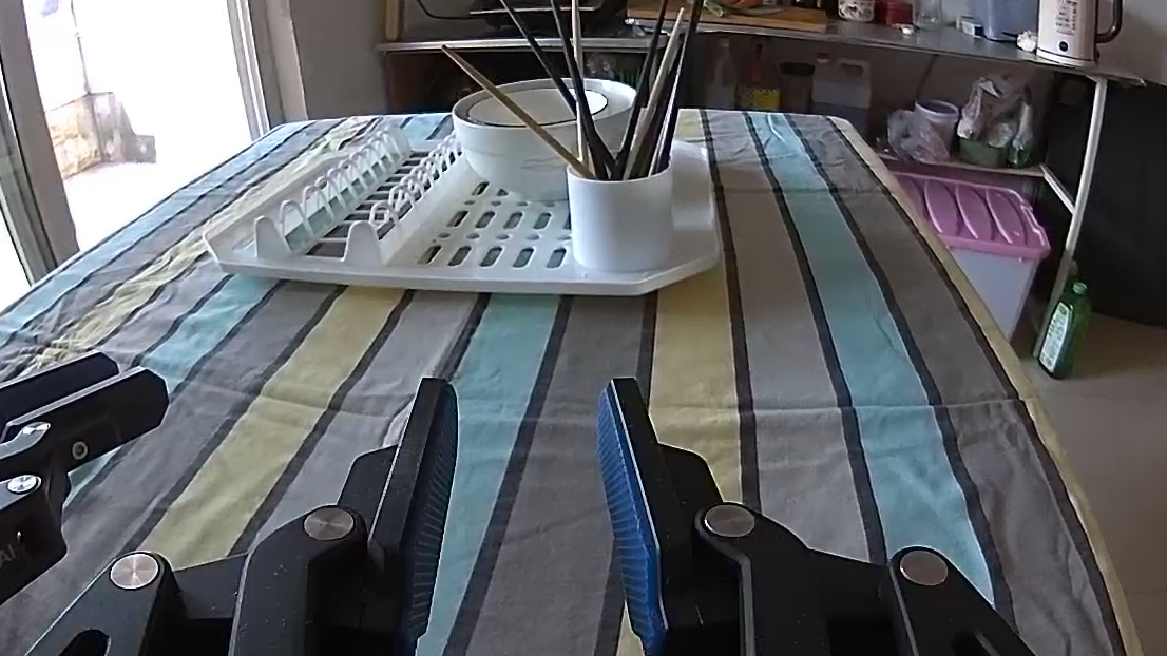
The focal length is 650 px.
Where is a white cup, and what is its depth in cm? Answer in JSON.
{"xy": [623, 220], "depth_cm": 38.9}
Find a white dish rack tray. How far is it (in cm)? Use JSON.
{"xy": [406, 220], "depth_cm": 48.6}
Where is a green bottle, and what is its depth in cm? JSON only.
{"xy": [1056, 349], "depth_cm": 113.2}
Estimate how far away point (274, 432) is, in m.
0.30
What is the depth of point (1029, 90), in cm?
124.1
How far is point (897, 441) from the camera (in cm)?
25.8
